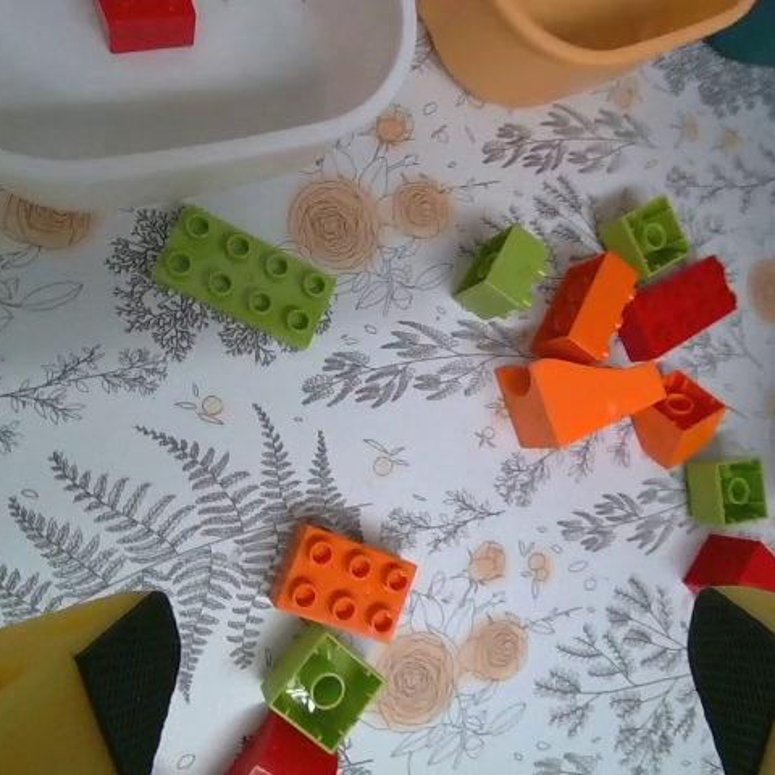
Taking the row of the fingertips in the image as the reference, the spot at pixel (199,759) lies below it.
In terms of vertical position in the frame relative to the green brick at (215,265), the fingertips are further down.
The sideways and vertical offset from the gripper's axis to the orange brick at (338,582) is 33 mm to the left and 96 mm down.
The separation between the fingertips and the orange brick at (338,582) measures 150 mm.
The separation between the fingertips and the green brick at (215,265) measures 184 mm.
